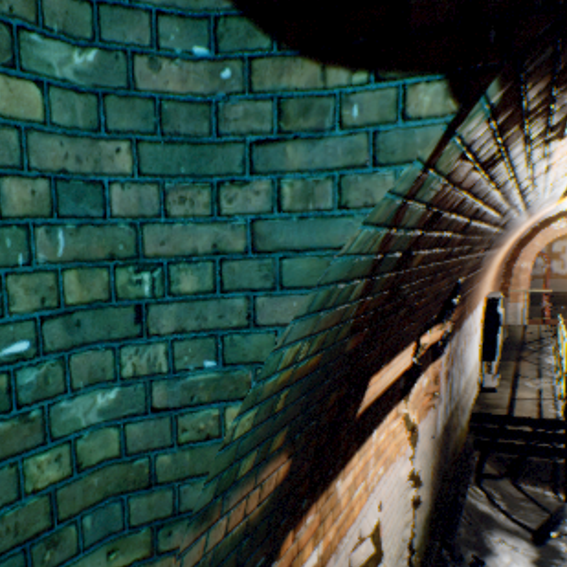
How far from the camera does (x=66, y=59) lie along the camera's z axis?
47.8 inches

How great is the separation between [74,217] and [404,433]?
4.09m

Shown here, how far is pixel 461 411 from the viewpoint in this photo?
32.0 ft

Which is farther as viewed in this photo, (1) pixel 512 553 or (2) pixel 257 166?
(1) pixel 512 553

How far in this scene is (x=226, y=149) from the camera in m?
1.44

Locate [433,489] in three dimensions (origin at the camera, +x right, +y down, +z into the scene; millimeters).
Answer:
(1676, 2406, 7014)

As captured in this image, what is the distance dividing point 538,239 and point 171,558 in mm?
25025

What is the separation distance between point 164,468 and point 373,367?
2.12 metres

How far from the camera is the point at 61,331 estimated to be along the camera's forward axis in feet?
3.87

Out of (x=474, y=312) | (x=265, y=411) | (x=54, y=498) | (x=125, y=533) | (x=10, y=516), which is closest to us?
(x=10, y=516)

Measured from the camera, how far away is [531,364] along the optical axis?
1559 centimetres

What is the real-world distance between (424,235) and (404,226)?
1.75ft

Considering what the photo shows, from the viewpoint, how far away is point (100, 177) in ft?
4.18

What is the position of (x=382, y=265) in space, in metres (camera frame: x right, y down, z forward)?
(0.32, -0.05, 2.16)

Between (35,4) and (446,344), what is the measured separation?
6.55m

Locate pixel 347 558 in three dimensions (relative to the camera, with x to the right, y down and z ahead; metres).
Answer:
(0.36, 1.63, 3.43)

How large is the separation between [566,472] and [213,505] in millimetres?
9077

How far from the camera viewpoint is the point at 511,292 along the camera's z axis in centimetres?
2488

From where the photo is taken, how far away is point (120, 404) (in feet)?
4.29

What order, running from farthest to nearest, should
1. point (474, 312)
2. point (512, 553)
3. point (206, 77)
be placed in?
point (474, 312)
point (512, 553)
point (206, 77)

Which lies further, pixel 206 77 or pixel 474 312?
pixel 474 312

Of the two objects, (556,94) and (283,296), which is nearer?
(283,296)

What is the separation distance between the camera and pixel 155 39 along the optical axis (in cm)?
136
